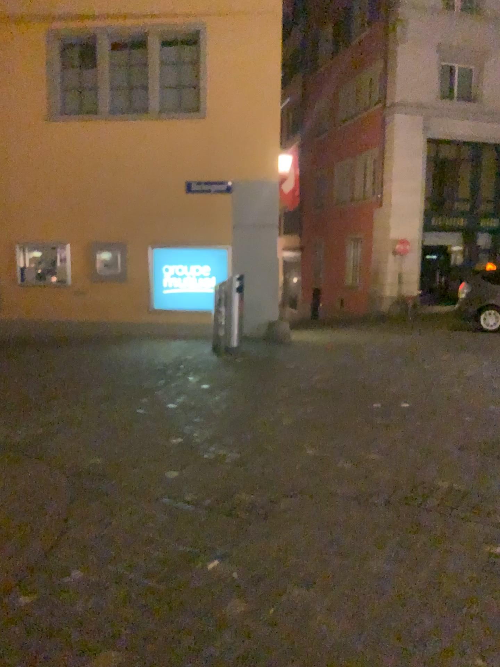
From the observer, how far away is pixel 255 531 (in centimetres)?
305

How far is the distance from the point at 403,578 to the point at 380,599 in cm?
21

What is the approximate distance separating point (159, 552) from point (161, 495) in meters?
0.69

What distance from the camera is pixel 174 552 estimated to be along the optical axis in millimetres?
2832

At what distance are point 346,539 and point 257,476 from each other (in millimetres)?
981

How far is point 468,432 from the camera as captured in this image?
4.65 m

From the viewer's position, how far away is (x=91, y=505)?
3381 mm

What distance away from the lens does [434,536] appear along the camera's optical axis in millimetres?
2949

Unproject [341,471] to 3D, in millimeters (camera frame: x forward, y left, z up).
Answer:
(3896, -641, -1011)

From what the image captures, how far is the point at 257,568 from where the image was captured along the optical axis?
8.80 ft

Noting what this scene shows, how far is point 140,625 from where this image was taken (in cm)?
228

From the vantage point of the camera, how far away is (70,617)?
92.2 inches

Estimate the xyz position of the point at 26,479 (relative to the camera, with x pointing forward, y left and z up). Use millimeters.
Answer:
(3783, 1506, -1034)

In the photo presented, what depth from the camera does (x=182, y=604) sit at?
2.40 m

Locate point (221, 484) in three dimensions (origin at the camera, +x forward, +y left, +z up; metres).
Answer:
(3.68, 0.18, -1.04)
